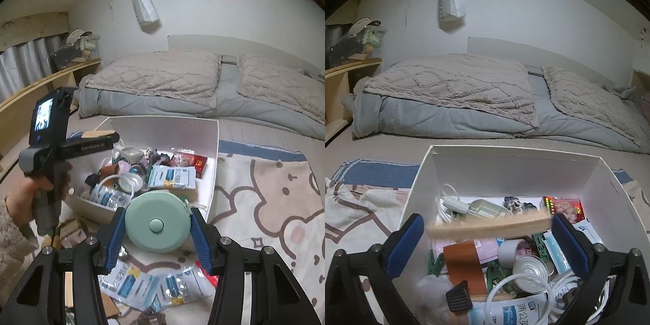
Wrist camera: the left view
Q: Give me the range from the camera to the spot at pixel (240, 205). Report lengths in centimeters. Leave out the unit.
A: 29.8
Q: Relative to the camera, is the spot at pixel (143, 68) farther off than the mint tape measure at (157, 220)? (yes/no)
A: yes
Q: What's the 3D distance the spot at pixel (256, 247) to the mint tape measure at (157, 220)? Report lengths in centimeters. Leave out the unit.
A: 24.6
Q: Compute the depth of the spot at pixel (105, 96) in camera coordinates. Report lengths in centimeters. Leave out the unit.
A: 70.5
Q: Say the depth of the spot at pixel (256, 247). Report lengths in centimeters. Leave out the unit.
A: 21.8
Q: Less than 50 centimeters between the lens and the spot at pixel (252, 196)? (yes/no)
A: yes
